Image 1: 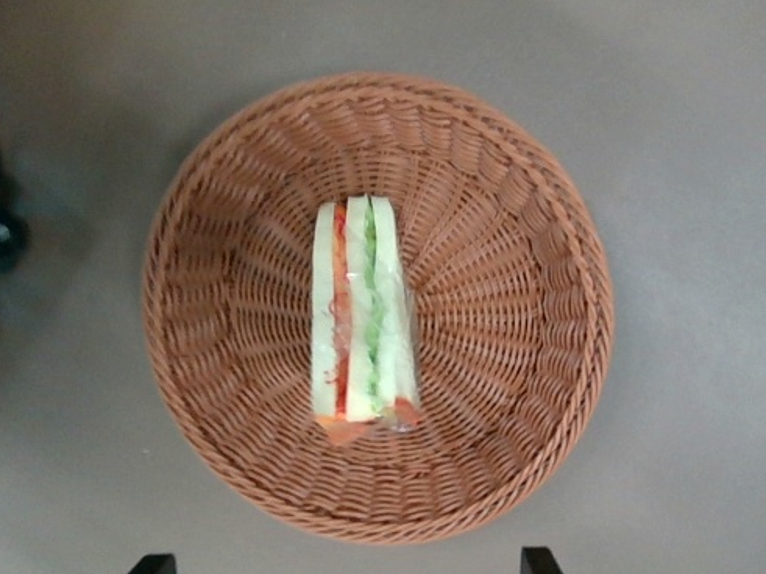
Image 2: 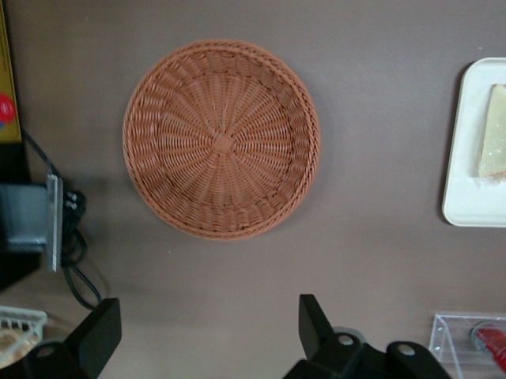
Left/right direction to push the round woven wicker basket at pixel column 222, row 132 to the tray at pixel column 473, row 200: right.
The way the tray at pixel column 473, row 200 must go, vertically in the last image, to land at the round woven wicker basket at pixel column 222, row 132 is up.
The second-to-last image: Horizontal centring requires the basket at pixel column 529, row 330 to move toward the left.
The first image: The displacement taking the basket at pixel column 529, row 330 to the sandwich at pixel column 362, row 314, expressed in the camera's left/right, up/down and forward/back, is 0.10 m to the left, 0.01 m up and 0.07 m back.
